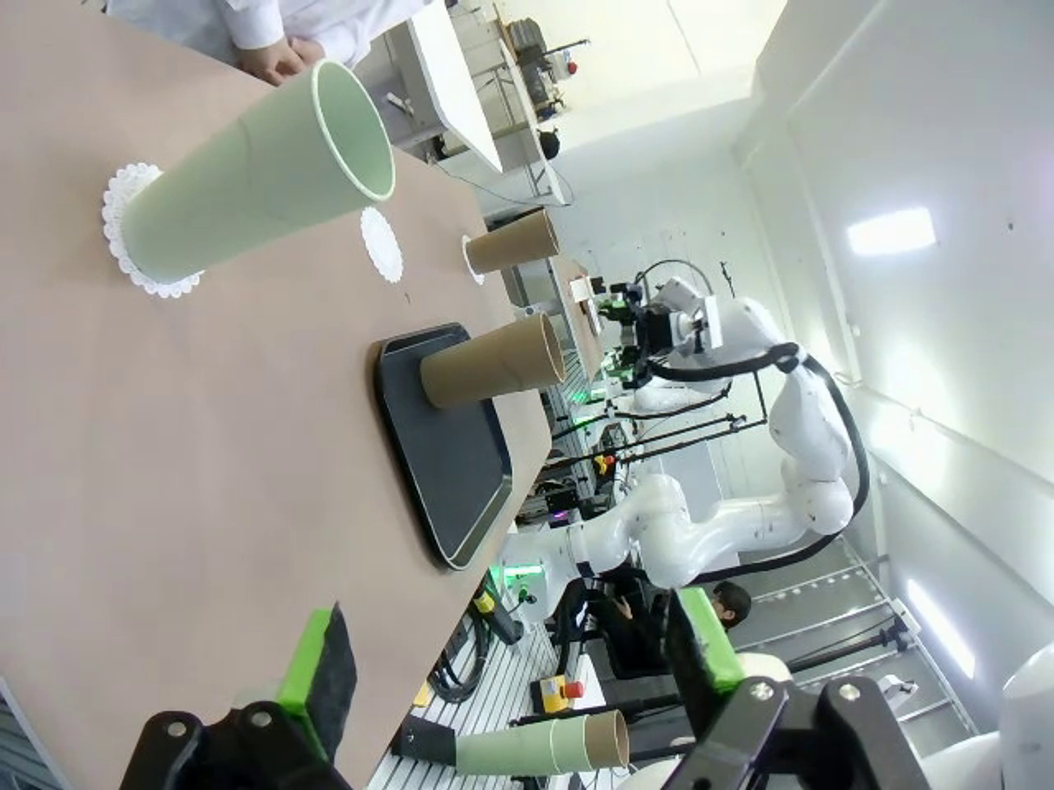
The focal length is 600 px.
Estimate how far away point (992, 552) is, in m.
2.41
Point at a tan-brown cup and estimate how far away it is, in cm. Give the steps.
Position in the image: (517, 357)
Opposite edges: (481, 336), (500, 394)
Span in pixels = √((500 − 481)² + (394 − 336)²) = 61 px
Physical span ≈ 6.9 cm
Depth = focal length × physical span ÷ span in pixels = 600 × 6.9 ÷ 61 = 67.9 cm
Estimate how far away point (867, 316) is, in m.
3.38
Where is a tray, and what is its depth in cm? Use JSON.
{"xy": [452, 451], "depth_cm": 77.6}
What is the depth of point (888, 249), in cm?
288.2
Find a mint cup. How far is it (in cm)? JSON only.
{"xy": [305, 160], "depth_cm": 25.8}
